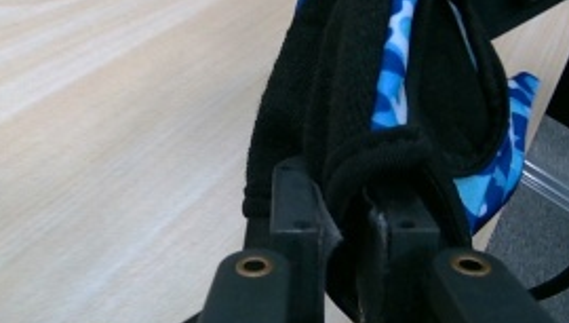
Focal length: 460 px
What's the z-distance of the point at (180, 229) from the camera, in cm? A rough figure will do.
17 centimetres
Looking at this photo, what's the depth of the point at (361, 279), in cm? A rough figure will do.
9 centimetres
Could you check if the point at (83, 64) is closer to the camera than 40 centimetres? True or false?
true
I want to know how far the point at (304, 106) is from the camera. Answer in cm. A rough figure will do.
11 centimetres
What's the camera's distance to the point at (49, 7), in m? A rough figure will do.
0.23 metres
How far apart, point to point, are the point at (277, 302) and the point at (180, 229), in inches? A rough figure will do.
5 inches
